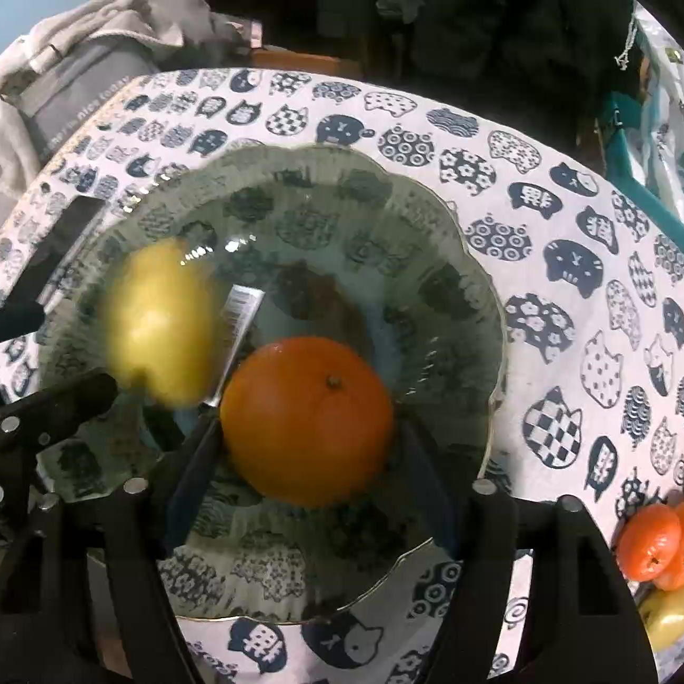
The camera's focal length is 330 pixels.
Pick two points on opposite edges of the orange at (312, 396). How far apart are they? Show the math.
Actual span ≈ 6.0 cm
Endpoints: (283, 501), (329, 340)
Span in the image = sqrt((329 - 283)^2 + (501 - 340)^2) = 167 px
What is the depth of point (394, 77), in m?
0.52
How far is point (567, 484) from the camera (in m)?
0.11
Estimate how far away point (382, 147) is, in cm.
20.0
